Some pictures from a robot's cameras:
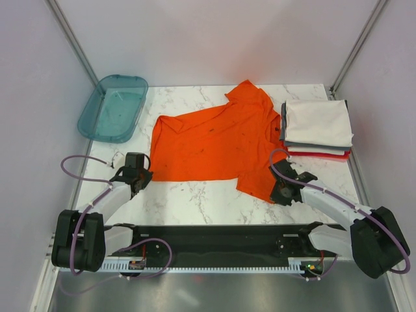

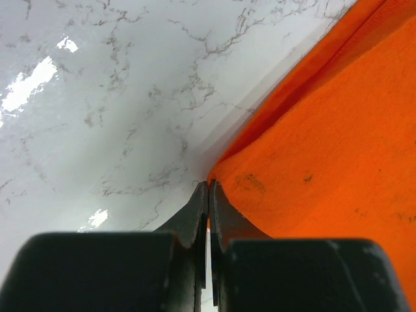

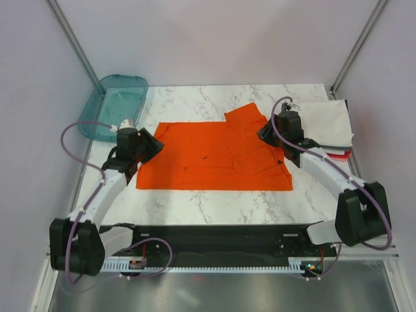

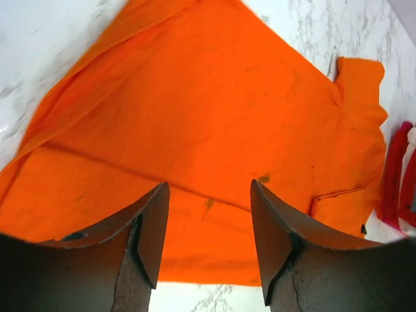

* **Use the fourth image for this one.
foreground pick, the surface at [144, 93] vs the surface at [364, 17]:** the surface at [144, 93]
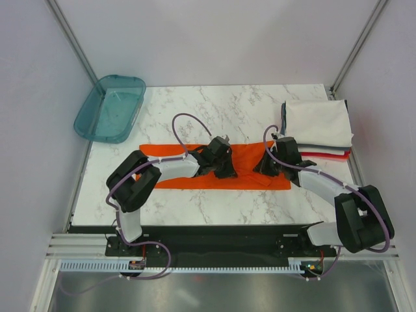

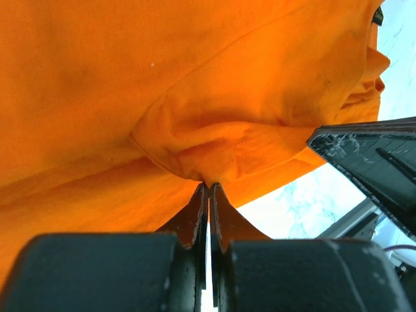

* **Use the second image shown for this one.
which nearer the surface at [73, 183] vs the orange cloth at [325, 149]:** the surface at [73, 183]
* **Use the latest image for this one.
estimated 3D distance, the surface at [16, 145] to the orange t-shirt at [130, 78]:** 2 inches
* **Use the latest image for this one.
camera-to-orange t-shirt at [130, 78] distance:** 4 inches
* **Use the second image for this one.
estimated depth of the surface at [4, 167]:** 5 inches
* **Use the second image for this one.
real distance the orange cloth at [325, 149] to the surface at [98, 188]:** 6 inches
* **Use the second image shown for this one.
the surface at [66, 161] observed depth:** 5 inches
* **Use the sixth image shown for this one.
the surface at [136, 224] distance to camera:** 6 inches
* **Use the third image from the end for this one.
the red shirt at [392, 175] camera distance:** 21 inches
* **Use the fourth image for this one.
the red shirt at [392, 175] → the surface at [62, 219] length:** 23 inches
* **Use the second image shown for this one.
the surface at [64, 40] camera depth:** 4 inches
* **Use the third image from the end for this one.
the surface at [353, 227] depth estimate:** 19 inches
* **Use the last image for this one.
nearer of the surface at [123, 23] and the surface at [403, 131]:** the surface at [123, 23]
